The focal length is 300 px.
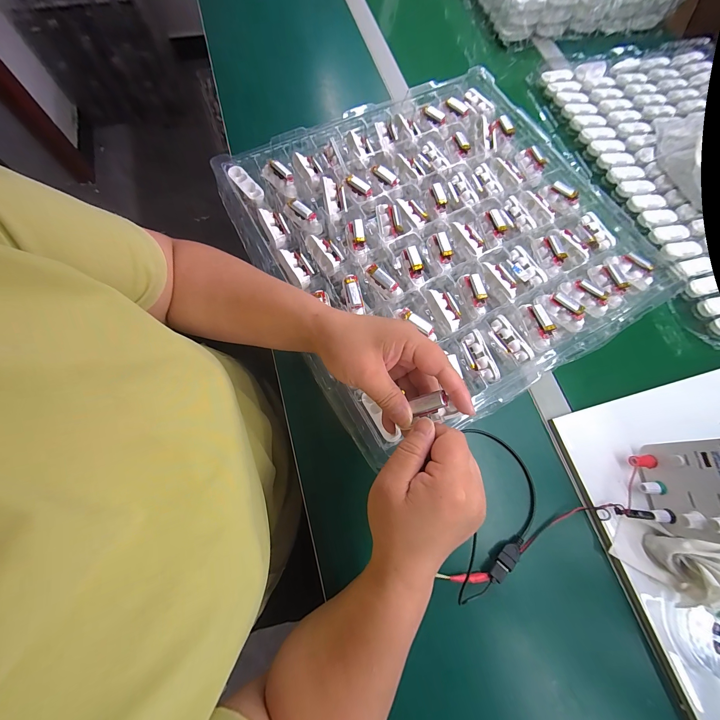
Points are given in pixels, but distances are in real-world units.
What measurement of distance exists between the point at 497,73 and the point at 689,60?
33.7 centimetres

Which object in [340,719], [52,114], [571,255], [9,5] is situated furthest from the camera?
[52,114]

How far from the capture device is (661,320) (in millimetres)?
452

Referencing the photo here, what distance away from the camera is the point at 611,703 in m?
0.284

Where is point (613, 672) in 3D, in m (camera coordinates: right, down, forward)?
(0.249, 0.307, 0.297)

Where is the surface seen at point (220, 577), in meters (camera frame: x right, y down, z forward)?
(-0.096, 0.150, 0.209)

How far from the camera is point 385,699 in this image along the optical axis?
22.6 cm

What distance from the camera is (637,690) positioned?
289 millimetres

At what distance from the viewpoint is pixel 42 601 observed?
14.2 cm

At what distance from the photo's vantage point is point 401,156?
1.416 ft

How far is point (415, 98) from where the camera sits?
18.12 inches

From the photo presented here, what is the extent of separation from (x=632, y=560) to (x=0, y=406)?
51.2 centimetres

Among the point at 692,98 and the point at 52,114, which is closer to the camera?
the point at 692,98

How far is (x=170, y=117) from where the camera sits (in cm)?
140.3

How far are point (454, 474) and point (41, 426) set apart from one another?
0.240m

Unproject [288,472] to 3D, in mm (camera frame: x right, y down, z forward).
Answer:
(-99, 154, 416)

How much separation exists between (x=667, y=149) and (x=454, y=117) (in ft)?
1.122

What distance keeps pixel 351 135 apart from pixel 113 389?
46.6cm

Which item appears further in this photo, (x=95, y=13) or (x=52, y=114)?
(x=52, y=114)

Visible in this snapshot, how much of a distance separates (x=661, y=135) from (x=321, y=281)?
1.968 ft

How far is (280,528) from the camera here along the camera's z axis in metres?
0.394

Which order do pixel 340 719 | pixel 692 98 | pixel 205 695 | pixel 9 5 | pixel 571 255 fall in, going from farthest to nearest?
pixel 9 5
pixel 692 98
pixel 571 255
pixel 340 719
pixel 205 695

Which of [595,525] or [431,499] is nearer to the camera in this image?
[431,499]
